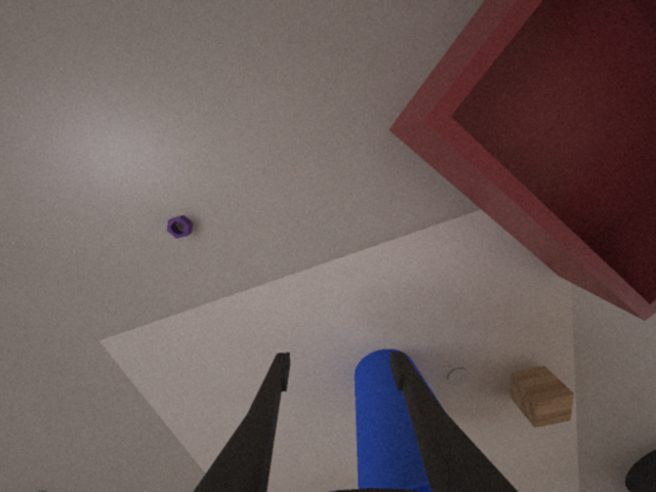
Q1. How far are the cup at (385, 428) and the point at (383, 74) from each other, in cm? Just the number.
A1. 20.2

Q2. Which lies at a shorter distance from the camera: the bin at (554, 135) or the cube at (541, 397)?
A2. bin

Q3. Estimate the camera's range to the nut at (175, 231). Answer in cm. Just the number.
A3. 17.5

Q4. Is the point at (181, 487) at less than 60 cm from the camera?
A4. yes

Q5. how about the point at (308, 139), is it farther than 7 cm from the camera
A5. yes

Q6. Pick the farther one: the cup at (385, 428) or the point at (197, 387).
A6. point at (197, 387)

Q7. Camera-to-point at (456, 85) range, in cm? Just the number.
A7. 10.6

